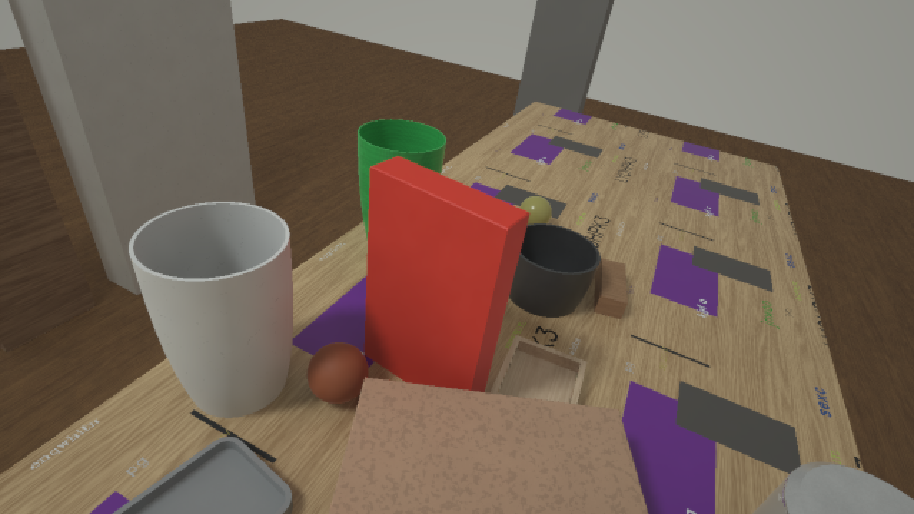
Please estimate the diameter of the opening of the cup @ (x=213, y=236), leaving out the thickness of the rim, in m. 0.08
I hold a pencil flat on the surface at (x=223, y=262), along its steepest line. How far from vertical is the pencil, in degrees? 2
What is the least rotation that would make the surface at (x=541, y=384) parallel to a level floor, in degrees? 0
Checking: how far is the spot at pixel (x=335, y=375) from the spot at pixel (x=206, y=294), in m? 0.10
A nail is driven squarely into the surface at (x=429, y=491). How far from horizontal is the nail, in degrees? 90
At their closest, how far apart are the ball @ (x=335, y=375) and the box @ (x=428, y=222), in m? 0.02
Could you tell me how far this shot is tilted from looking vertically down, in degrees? 56
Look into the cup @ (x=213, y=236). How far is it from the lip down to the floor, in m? 0.12
